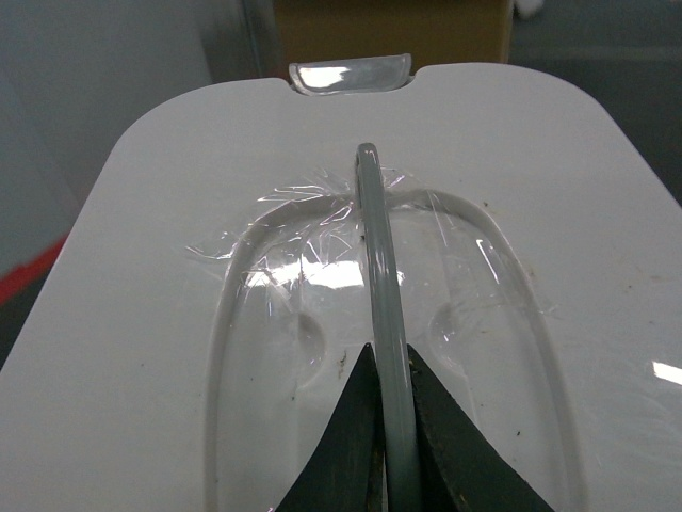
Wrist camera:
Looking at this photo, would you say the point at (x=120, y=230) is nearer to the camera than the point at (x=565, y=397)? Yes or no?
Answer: no
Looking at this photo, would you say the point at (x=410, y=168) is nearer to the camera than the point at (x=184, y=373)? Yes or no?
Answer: no
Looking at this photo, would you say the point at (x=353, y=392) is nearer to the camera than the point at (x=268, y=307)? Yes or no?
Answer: yes
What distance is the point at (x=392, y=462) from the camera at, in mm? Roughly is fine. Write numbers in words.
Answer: seventy-two millimetres
